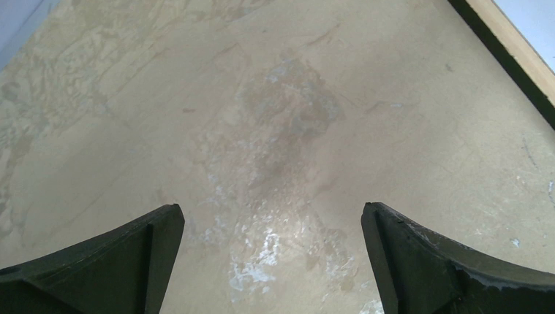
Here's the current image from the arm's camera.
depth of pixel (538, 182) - 247 mm
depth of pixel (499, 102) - 253 mm
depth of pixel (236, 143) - 297 mm
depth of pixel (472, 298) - 64 mm
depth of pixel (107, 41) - 325 mm
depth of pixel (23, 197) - 344 mm
